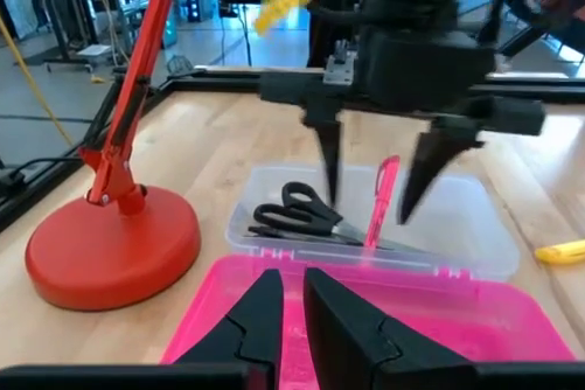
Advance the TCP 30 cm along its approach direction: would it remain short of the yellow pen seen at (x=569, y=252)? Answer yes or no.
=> no
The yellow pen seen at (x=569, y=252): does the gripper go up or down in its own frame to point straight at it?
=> down
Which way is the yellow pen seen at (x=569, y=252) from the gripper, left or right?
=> right
